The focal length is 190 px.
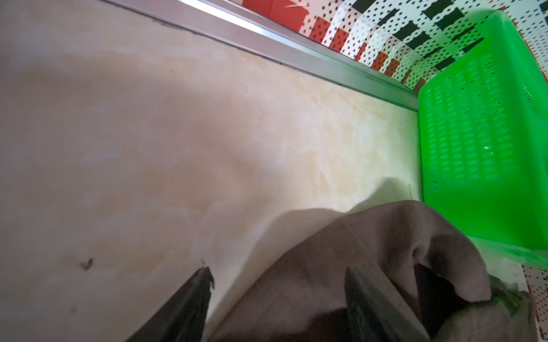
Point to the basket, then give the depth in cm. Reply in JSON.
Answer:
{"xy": [475, 133], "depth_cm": 19.7}

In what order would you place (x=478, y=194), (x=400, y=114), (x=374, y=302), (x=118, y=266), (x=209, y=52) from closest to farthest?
(x=374, y=302) → (x=118, y=266) → (x=209, y=52) → (x=478, y=194) → (x=400, y=114)

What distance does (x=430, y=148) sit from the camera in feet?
0.787

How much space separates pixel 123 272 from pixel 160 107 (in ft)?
0.275

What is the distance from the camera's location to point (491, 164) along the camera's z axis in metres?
0.179

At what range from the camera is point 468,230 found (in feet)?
0.630

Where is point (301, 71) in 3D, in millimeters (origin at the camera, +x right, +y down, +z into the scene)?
(24, -87, 184)

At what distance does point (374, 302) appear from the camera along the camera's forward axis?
0.070 m

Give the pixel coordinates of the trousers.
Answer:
[371,246]

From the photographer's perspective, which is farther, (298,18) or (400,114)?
(400,114)

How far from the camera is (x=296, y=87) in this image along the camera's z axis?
174 mm

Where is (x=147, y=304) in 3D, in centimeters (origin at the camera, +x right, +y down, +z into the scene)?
(-6.3, 6.2, 9.3)

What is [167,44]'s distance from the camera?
12.4 cm

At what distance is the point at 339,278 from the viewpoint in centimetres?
13.6

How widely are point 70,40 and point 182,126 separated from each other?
0.214ft

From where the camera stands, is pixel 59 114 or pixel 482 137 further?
pixel 482 137

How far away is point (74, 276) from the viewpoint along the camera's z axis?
0.272ft

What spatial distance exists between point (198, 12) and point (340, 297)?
0.752 feet

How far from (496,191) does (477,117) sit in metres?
0.075
